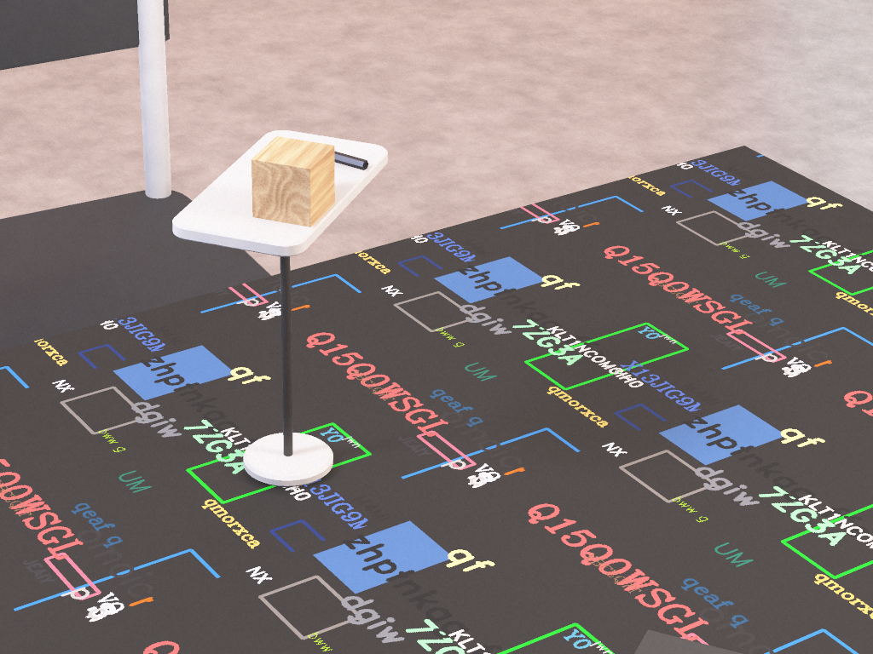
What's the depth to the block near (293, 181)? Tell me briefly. About 1.25 m from the camera.
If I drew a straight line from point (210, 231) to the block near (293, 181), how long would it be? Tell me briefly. About 0.06 m apart.
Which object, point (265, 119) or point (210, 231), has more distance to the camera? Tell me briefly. point (265, 119)
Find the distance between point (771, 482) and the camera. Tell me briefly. Close to 1.39 m.
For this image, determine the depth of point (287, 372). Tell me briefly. 1.37 m or so.
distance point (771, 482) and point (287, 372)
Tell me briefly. Looks like 0.32 m.
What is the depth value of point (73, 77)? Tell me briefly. Point (73, 77) sits about 3.89 m away.
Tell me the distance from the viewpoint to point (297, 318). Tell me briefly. Roughly 1.58 m from the viewpoint.
